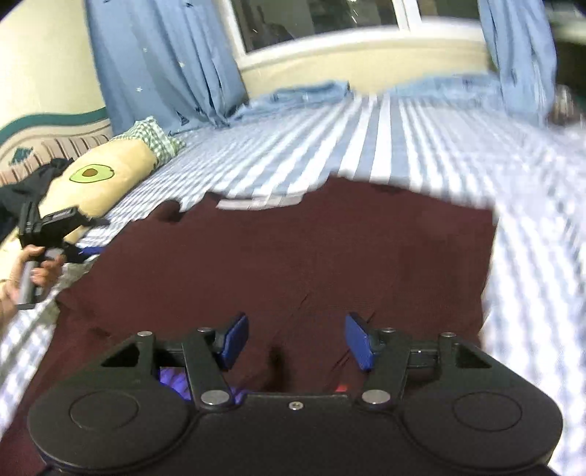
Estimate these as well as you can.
I'd like to know which is nearer the camera: the dark maroon shirt at (311, 256) or the yellow avocado-print pillow at (99, 175). Answer in JSON.
Answer: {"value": "dark maroon shirt"}
How far away does the blue checked bed sheet at (420, 138) sit from the point where this was shot, in cm? Answer in JSON.
Answer: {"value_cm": 51.3}
please estimate depth for the spot at (293, 256)
Measure in cm. Answer in JSON.
Answer: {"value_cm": 30.3}
how far away is the spot at (94, 235) from the camera in this shot
Measure in cm. Answer in JSON.
Answer: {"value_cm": 54.8}
For this image, is the spot at (266, 86) less than 200 centimeters away from the camera? Answer in JSON.
Answer: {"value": true}
From the camera's point of view, is the spot at (174, 109) or the spot at (418, 325) farther away? Answer in JSON.
Answer: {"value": "spot at (174, 109)"}
